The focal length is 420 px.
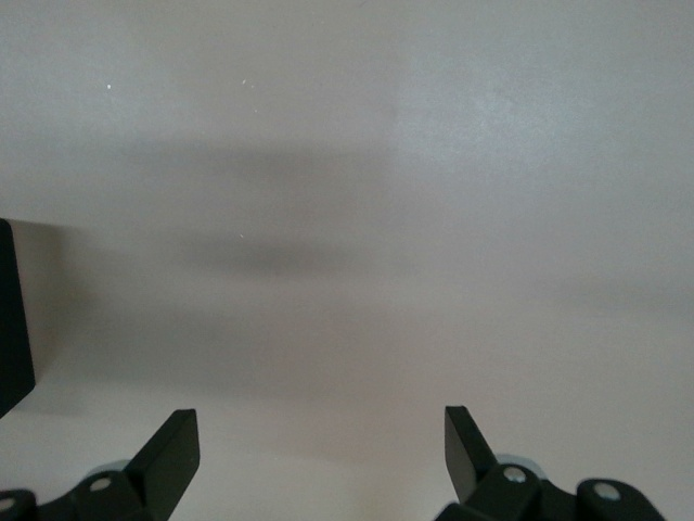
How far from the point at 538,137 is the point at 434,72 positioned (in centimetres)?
11.8

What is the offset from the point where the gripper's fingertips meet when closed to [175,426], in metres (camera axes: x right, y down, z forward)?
(-0.045, -0.007, -0.030)

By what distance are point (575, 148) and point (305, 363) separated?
14.26 inches

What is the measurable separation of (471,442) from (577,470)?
49.0cm

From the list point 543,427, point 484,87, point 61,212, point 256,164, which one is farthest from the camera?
point 543,427

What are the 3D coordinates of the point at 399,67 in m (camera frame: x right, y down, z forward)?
(0.047, -0.183, 0.394)

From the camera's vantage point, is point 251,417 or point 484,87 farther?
point 251,417

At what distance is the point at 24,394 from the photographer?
0.512 m

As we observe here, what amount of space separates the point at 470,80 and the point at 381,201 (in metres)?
0.140

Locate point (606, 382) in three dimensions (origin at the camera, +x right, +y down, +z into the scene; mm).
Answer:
(289, 135, 467)

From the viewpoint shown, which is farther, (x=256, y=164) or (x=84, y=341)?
(x=84, y=341)

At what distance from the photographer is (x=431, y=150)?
1.353 ft

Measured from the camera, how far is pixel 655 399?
18.45 inches

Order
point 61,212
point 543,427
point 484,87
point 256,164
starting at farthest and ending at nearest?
point 543,427, point 61,212, point 256,164, point 484,87

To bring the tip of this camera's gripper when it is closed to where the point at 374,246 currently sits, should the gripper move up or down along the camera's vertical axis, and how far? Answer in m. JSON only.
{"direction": "up", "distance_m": 0.076}

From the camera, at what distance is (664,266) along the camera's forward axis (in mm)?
427

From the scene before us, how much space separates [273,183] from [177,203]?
10.8 cm

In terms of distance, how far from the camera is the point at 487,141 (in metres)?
0.406

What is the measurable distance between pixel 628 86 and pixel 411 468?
0.474 m

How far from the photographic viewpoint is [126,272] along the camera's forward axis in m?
0.473

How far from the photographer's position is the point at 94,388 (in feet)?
1.702

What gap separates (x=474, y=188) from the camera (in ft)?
1.376

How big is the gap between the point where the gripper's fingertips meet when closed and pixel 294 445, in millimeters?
398

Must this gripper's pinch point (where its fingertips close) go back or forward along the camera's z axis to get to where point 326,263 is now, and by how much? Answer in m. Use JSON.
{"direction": "forward", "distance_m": 0.288}

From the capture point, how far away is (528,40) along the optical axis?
1.244 feet

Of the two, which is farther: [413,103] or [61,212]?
[61,212]

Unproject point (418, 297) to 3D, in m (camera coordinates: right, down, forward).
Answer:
(0.074, 0.039, 0.456)
